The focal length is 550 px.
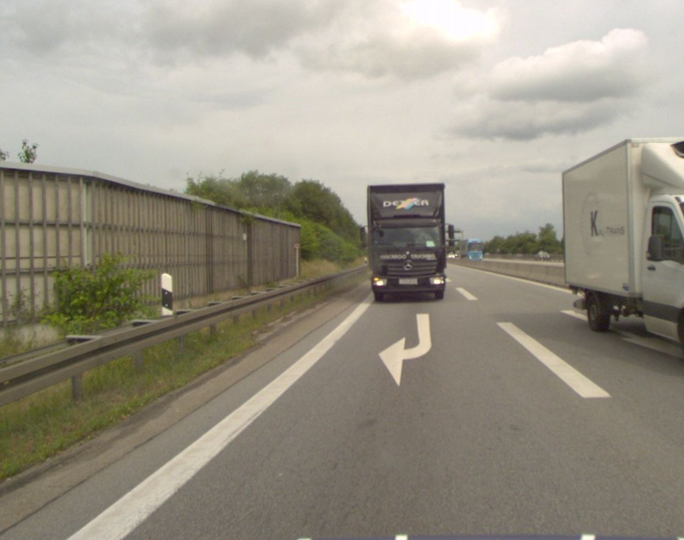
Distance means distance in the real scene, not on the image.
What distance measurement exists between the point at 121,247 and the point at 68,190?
1.58 m

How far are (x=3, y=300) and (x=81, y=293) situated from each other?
106 centimetres

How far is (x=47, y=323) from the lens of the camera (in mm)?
9580

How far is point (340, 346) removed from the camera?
393 inches

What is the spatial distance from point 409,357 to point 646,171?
4906 millimetres

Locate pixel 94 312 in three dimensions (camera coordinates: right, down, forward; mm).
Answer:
(-3927, 685, 9538)

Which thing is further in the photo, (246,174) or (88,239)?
(246,174)

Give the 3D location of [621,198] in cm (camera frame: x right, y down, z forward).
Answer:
(464, -118, 858)

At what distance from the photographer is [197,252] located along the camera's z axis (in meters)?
14.7

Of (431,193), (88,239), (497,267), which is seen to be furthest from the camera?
(497,267)

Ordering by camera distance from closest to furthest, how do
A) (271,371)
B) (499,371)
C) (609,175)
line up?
(499,371), (271,371), (609,175)

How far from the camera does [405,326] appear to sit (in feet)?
40.4

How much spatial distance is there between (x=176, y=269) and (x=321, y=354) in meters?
5.51

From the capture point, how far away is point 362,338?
10.7 m

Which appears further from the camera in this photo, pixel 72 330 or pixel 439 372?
pixel 72 330

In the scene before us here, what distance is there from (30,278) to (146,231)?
9.89 feet

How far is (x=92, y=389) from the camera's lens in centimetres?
716

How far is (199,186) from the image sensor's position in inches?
646

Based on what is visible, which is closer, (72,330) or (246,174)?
(72,330)

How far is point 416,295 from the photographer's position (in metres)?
20.7

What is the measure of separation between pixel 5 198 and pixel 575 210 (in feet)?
31.6

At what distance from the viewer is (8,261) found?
9123 mm

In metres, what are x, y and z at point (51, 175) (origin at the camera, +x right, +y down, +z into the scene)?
(-4.55, -1.53, 9.42)
